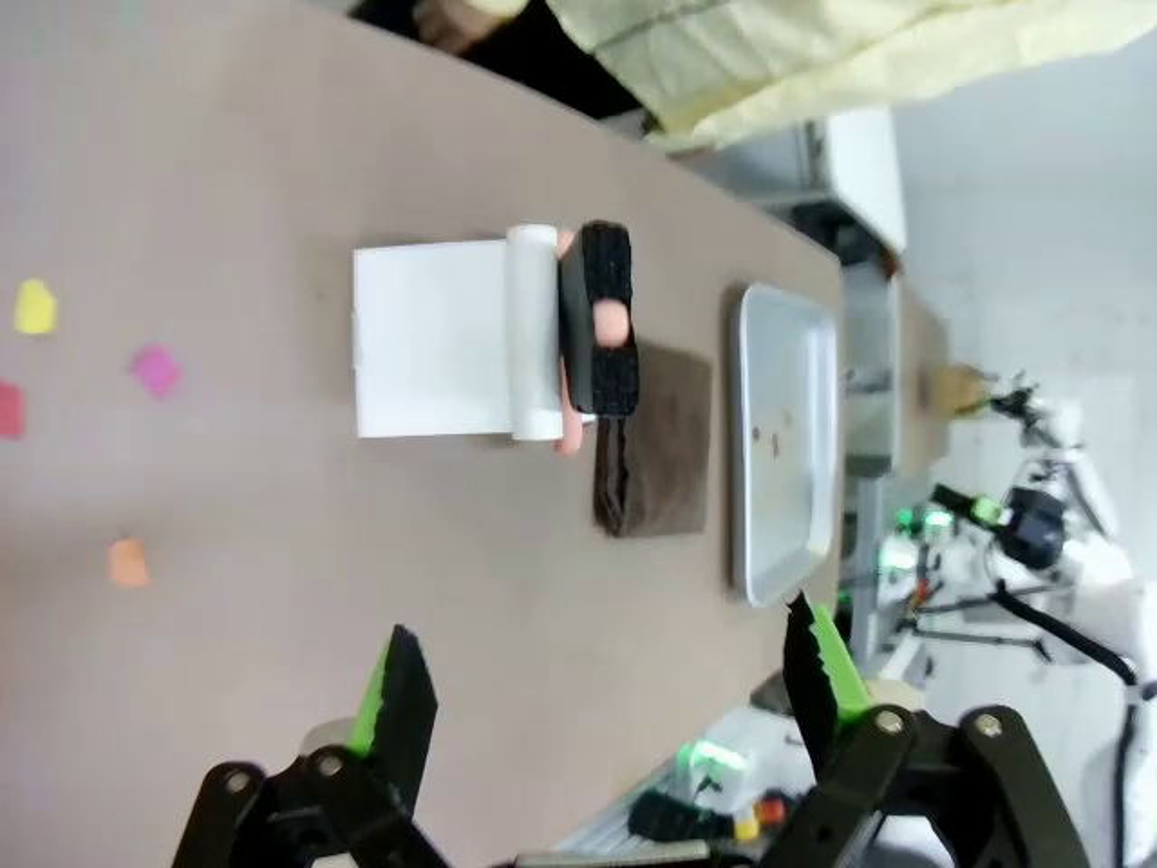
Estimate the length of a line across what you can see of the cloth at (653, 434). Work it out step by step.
Real size ≈ 16.2 cm
Opposite edges: (648, 536), (658, 346)
Size in pixels = sqrt((658 - 648)^2 + (536 - 346)^2) = 190 px
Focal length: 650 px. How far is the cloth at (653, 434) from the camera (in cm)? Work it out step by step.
Distance from the camera = focal length * real size / size in pixels = 650 * 16.2 / 190 = 55.4 cm
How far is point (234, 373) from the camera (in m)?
0.280
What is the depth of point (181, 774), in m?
0.257
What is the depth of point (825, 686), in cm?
11.0
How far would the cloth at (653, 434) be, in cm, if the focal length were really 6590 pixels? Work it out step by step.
Distance from the camera = focal length * real size / size in pixels = 6590 * 16.2 / 190 = 561.9 cm
